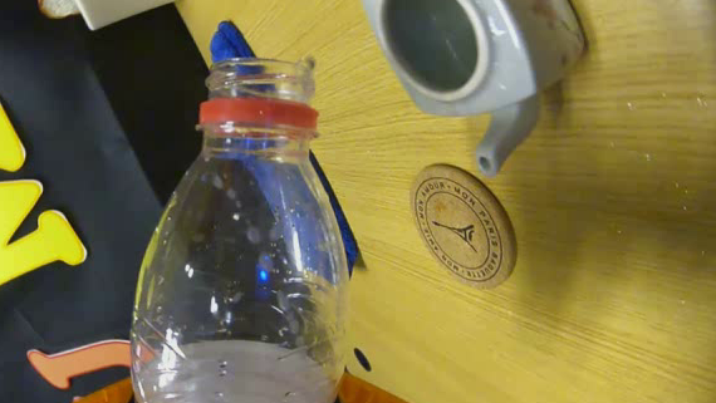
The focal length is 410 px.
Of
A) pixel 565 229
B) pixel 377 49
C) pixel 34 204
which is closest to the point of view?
pixel 565 229

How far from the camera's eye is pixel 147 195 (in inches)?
20.48

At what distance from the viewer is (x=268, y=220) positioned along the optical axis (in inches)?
3.55

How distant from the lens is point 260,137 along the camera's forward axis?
9.2cm

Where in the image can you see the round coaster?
[464, 226]

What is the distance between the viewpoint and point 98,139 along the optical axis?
1.548 ft

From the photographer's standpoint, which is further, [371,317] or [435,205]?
[371,317]

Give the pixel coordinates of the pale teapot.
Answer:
(499,19)

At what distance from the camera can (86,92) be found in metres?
0.451

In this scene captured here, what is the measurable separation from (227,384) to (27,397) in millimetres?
823

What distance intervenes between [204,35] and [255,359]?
551 mm

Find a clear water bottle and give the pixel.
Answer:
(239, 301)

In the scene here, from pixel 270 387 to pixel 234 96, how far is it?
8.1 cm

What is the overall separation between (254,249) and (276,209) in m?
0.012

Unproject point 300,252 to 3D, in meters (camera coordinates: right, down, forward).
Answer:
(-0.013, 0.014, 0.093)

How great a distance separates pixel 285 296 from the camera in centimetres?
9.0

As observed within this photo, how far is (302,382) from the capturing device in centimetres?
9.2

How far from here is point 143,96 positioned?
496mm

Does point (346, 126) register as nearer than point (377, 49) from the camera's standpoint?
No

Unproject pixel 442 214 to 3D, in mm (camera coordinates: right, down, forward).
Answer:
(67, 11, 311)
